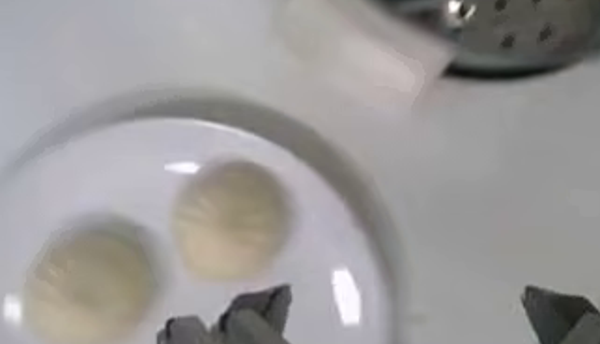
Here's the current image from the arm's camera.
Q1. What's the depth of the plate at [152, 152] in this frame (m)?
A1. 0.426 meters.

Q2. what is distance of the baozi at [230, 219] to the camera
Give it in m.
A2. 0.424 meters.

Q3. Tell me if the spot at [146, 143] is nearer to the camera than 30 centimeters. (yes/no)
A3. No.

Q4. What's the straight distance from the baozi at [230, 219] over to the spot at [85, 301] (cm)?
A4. 10.6 centimeters.

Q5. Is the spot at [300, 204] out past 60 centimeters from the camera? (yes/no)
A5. No.

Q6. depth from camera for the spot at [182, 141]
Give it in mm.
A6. 428 millimeters.

